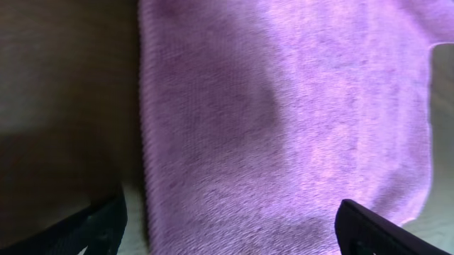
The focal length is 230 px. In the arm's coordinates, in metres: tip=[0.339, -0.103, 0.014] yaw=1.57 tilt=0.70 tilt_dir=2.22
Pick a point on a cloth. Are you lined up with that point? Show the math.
Cloth: pixel (284, 121)
Going straight down, the gripper lands at: (200, 193)
Offset right in the image ≈ 0.057 m
Offset up in the image ≈ 0.035 m
Image right, in the arm's axes = (cos(yaw), sin(yaw)) = (cos(1.57), sin(1.57)) = (0.001, 1.000)
Image up, in the arm's axes = (-sin(yaw), cos(yaw)) = (-1.000, 0.001)
Move = offset right × image right + offset up × image up = 0.057 × (0.001, 1.000) + 0.035 × (-1.000, 0.001) = (-0.035, 0.057) m
Target = tip + move = (0.339, -0.103) + (-0.035, 0.057) = (0.304, -0.046) m
Distance to move = √((-0.035)² + 0.057²) = 0.067 m
Lined up (within 0.02 m)? 0.067 ≥ 0.02, so no
